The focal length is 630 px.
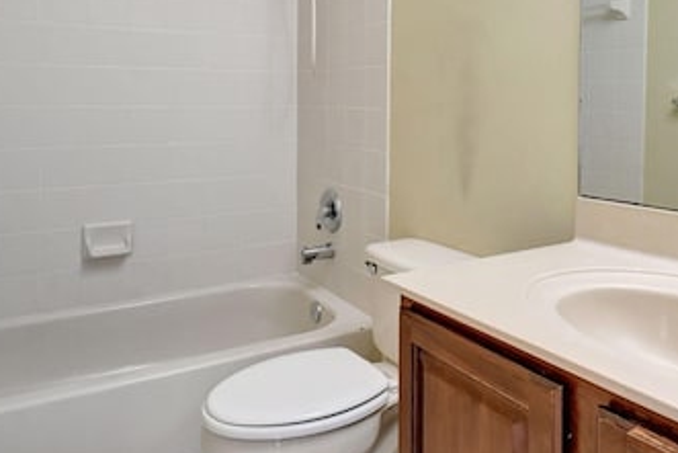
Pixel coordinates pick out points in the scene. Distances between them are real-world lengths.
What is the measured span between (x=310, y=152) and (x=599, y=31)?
58.4 inches

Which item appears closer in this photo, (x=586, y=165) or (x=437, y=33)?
(x=586, y=165)

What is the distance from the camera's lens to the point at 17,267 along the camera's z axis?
231cm

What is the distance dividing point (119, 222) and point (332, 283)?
2.81 feet

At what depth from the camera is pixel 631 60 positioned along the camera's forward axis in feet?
4.26

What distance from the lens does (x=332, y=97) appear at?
8.04ft

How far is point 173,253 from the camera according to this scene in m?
2.56

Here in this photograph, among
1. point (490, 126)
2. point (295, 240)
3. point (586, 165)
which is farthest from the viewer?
point (295, 240)

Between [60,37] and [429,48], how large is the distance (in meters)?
1.34

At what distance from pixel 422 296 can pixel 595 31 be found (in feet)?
2.52

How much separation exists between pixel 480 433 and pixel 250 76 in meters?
2.01

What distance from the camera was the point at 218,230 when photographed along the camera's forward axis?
265 centimetres

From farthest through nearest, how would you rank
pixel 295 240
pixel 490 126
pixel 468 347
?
1. pixel 295 240
2. pixel 490 126
3. pixel 468 347

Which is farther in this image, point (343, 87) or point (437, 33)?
point (343, 87)

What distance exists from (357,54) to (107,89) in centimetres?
95

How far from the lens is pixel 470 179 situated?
1771 mm

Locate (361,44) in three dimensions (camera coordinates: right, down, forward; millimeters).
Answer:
(84, -660, 2228)

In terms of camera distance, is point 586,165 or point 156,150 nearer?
point 586,165

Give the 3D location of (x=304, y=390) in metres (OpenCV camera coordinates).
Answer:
(-0.08, 0.40, 1.58)

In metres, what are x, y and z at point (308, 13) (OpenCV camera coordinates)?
(-0.12, -0.89, 2.57)

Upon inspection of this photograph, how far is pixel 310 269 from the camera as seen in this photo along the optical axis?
8.88 ft

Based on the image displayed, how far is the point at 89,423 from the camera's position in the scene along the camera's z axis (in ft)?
5.91

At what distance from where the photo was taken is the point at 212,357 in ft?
6.50
